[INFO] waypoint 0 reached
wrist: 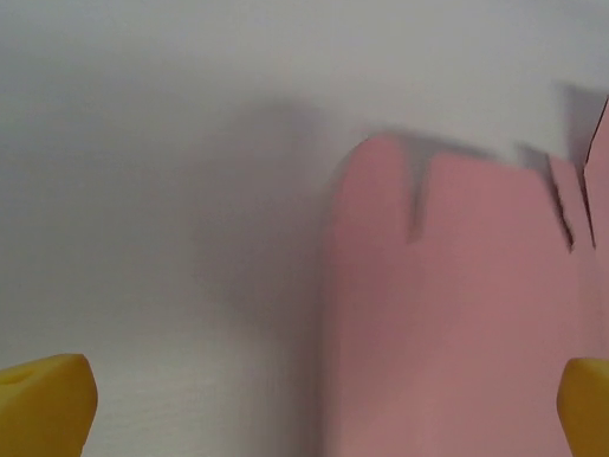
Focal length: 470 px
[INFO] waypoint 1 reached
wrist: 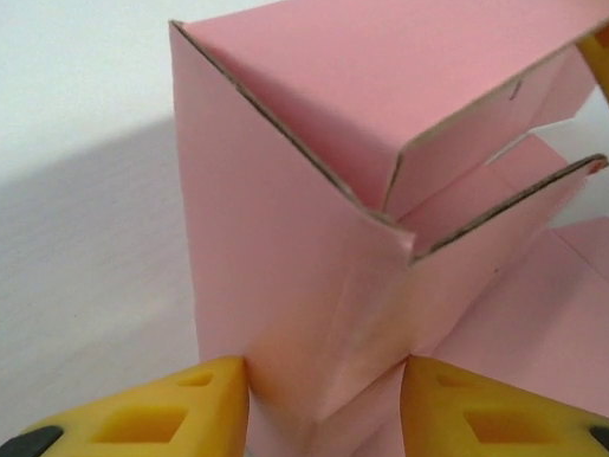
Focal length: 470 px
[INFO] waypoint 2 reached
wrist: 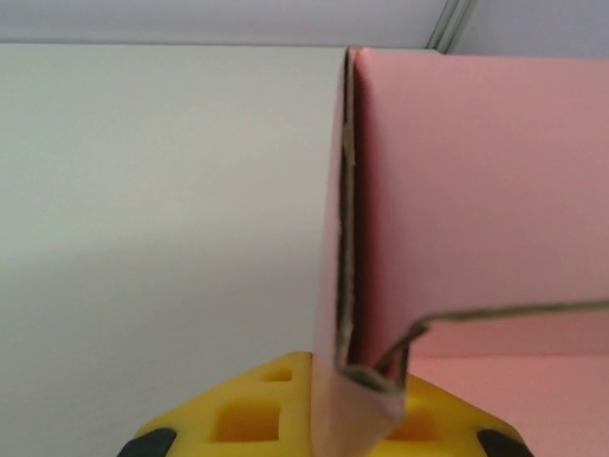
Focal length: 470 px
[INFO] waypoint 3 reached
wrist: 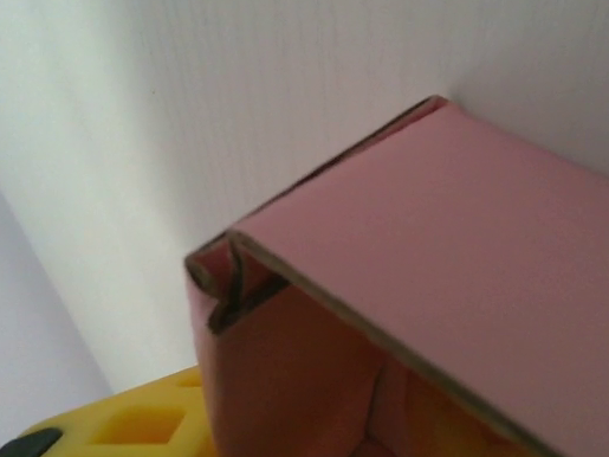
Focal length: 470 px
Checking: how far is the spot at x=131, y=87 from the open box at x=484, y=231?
Approximately 121 mm.

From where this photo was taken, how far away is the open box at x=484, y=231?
Approximately 58 mm.

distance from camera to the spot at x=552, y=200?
Approximately 60 mm.

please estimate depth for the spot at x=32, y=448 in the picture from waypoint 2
Approximately 209 mm.

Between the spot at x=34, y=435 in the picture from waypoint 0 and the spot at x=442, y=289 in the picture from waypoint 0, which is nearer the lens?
The spot at x=34, y=435 in the picture from waypoint 0.

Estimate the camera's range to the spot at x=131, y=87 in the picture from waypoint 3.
Approximately 142 mm.

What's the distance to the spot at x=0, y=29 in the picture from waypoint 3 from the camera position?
Approximately 198 mm.

